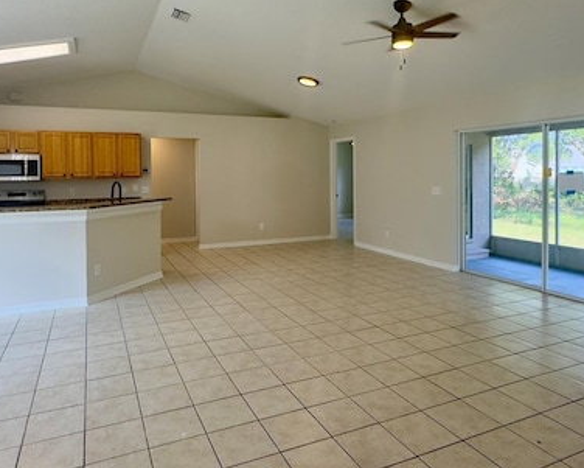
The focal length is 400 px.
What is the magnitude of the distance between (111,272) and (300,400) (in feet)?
9.88

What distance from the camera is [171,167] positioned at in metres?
8.40

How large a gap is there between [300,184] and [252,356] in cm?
567

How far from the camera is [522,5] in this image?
3435 mm

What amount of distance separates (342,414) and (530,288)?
13.0 ft

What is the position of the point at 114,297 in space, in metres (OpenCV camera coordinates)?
(-2.15, 0.74, 4.73)

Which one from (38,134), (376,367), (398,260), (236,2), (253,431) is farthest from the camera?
(398,260)

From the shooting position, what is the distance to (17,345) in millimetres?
3349

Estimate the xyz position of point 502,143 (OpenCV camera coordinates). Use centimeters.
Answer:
(282, -129, 588)

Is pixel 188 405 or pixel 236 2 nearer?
pixel 188 405

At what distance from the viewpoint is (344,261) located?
694 centimetres

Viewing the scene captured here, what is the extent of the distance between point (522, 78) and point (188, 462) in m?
5.17

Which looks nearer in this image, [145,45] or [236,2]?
[236,2]

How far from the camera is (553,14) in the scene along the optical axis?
139 inches

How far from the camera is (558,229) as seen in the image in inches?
213

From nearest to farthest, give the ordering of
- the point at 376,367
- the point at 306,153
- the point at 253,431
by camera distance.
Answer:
1. the point at 253,431
2. the point at 376,367
3. the point at 306,153

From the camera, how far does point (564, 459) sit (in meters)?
2.42

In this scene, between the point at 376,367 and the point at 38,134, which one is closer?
the point at 376,367

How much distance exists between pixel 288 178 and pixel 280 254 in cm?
181

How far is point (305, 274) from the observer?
608 centimetres

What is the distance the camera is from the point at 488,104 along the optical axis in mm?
5552

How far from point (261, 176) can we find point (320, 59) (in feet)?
11.1

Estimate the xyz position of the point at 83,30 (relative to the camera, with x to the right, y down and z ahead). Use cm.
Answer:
(-248, -241, 423)
